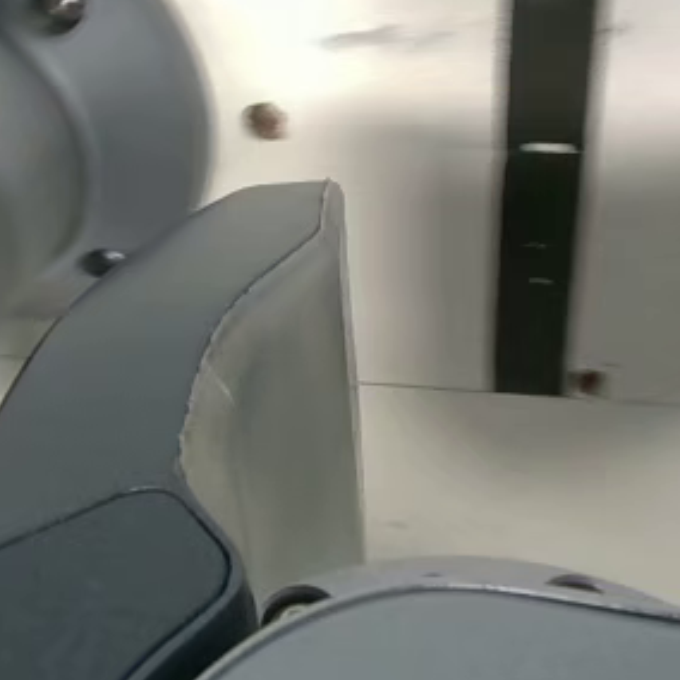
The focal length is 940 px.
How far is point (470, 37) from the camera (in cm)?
19.4
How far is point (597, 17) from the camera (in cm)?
18.8
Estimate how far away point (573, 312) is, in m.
0.225
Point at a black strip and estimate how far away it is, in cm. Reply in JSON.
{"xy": [563, 37], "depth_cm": 19.1}
